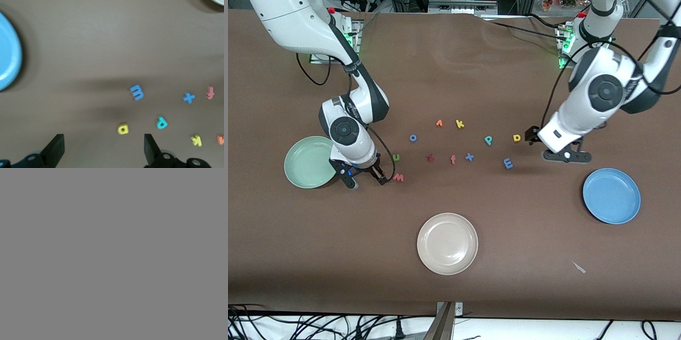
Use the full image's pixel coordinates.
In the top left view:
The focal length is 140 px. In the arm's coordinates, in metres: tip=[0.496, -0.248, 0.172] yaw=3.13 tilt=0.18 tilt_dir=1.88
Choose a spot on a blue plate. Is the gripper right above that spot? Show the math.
Blue plate: at (7, 59)
Spot straight below the gripper: (104, 92)
Offset right in the picture: about -0.211 m
Offset up in the picture: about 0.086 m
Picture right, in the arm's axes = (cos(yaw), sin(yaw)) = (cos(3.13), sin(3.13)) = (-1.000, 0.012)
Picture up, in the arm's axes = (-sin(yaw), cos(yaw)) = (-0.012, -1.000)
Move = offset right * picture right + offset up * picture up = -0.211 * (-1.000, 0.012) + 0.086 * (-0.012, -1.000) = (0.210, -0.089) m
Target = tip + move = (0.496, -0.248) + (0.210, -0.089) = (0.706, -0.337) m
Distance to move = sqrt(0.210^2 + (-0.089)^2) = 0.228 m
Lined up (within 0.02 m)? 0.228 >= 0.02, so no
